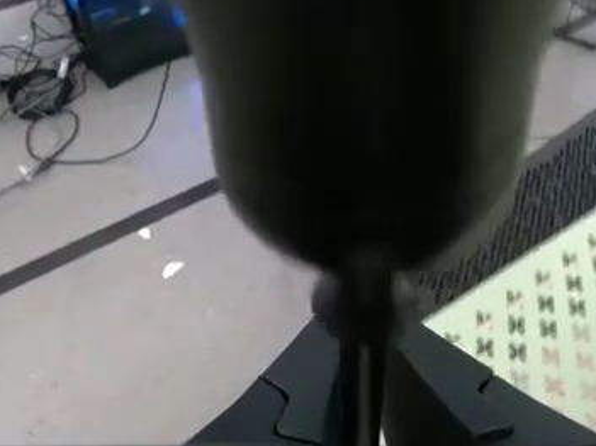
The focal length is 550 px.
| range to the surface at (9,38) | 234 cm. |
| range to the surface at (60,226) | 167 cm. |
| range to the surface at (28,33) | 234 cm. |
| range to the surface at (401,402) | 8 cm. |
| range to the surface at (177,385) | 128 cm. |
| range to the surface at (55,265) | 157 cm. |
